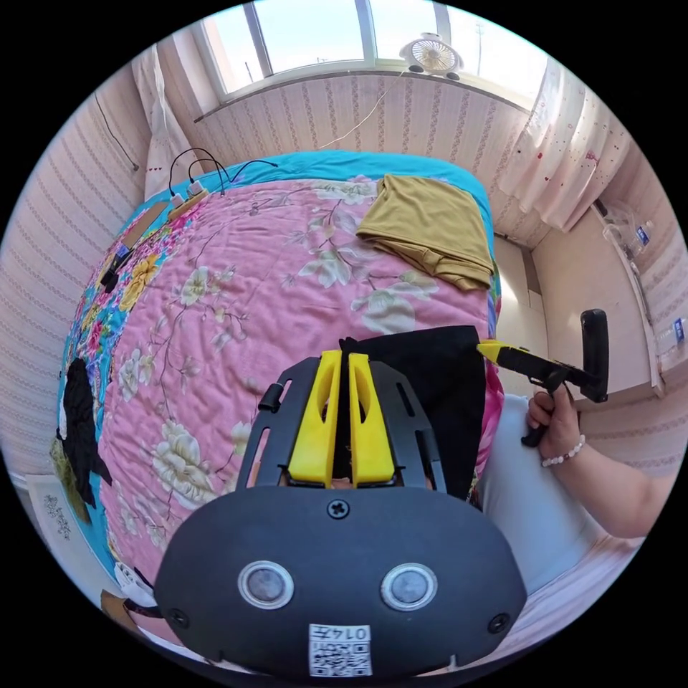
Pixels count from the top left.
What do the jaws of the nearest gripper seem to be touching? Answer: They seem to be touching a piece of black fabric.
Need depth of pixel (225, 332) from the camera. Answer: 32.8 cm.
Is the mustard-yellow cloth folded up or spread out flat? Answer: Folded up
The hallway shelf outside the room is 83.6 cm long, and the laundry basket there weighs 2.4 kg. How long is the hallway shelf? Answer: 83.6 cm
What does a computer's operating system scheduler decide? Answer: Which task runs next
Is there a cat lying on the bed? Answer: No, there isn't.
